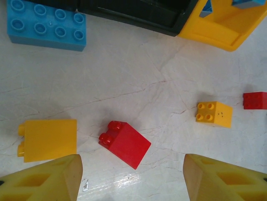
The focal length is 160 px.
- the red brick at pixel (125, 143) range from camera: 0.161 m
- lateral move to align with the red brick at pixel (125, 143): Left 0.006 m
